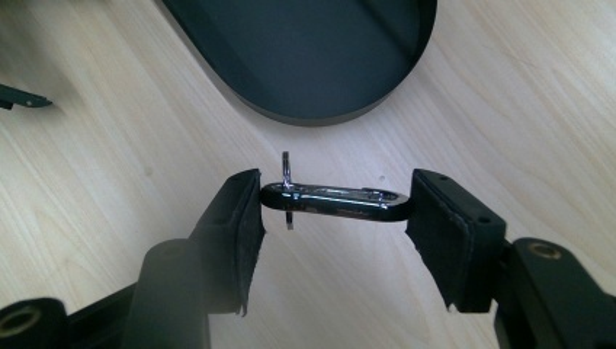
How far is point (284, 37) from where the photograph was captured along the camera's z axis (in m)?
0.223

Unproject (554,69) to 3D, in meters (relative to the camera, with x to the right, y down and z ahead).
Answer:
(0.177, -0.075, 0.225)

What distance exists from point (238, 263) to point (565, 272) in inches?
2.59

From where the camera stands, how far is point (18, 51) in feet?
0.742

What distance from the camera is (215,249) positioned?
7.0 centimetres

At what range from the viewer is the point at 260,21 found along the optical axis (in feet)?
0.733

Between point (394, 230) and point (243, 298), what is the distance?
16.1cm

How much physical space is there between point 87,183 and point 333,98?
0.599 feet

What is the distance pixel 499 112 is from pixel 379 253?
0.429ft

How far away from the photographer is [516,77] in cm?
22.4

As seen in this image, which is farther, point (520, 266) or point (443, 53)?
point (443, 53)

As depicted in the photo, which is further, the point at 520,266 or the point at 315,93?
the point at 315,93

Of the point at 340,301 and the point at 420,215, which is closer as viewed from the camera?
the point at 420,215

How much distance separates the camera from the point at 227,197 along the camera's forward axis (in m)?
0.084

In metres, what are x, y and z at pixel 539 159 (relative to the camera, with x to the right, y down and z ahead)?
(0.164, -0.010, 0.221)

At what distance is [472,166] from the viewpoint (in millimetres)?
220

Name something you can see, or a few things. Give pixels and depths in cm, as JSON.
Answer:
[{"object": "shiny metal snap clip", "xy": [342, 201], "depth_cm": 9.5}]

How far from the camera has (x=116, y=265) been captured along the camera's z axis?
0.216m
